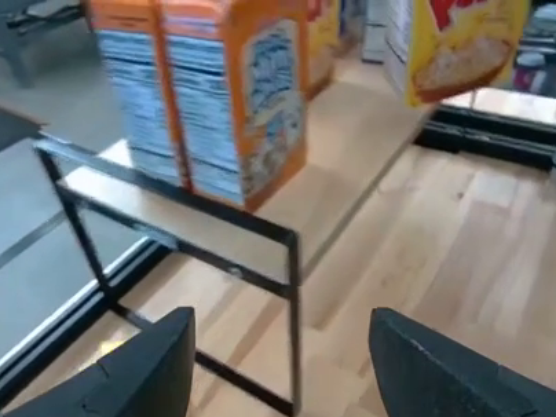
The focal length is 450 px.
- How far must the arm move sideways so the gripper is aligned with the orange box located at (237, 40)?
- left by 0.016 m
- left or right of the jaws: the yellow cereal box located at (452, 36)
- right
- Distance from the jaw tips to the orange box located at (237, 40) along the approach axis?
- roughly 0.133 m
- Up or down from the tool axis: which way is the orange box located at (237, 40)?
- up
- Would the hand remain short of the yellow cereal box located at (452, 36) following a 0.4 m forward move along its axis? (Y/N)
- N
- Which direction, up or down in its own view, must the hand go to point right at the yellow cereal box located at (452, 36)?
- up
